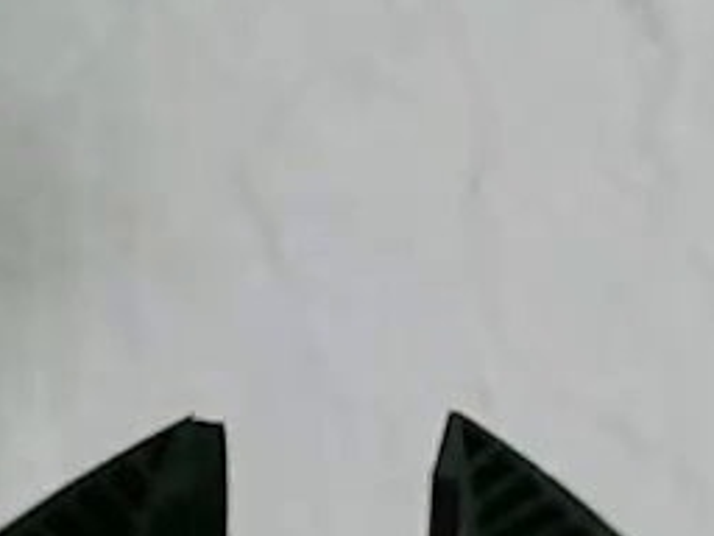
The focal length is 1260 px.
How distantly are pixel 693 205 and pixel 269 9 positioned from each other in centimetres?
7.3

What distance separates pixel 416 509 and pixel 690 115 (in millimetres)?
76

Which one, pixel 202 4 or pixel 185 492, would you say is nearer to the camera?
pixel 185 492

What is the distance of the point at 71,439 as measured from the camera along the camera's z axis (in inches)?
8.16

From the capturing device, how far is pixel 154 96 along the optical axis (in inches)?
7.97

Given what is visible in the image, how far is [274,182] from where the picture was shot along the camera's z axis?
20.2 centimetres

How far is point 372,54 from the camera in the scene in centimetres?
20.0

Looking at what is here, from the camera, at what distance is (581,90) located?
0.653 feet

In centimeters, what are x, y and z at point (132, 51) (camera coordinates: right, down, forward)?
(-3.6, -3.5, 20.2)

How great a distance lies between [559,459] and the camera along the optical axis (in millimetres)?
204

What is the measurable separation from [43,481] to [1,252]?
3.9 centimetres

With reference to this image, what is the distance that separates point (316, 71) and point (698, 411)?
0.265 ft

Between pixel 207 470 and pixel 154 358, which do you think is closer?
pixel 207 470

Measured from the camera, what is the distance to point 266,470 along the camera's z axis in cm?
20.6

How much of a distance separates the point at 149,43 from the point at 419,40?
0.043m

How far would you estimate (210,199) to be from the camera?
8.00 inches

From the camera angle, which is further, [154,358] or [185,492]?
[154,358]

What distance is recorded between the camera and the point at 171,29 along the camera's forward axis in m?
0.201

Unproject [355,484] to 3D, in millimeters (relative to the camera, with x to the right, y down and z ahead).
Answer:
(0, 35, 206)

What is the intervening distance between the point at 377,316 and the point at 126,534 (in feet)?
0.311

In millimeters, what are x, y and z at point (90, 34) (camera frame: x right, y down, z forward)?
(-43, -38, 202)
